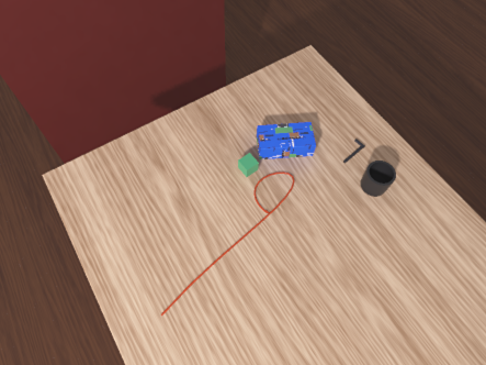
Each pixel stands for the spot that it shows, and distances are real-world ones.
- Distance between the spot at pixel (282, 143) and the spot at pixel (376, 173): 6.1 in
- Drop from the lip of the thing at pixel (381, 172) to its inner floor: 1.3 in
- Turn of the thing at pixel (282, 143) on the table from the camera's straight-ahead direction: 82°
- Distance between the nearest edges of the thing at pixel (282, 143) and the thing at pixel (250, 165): 0.5 in
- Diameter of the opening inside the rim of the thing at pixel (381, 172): 1.4 in
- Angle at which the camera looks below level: 63°
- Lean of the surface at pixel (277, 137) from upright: 90°
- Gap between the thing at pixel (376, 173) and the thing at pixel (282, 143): 3.2 in
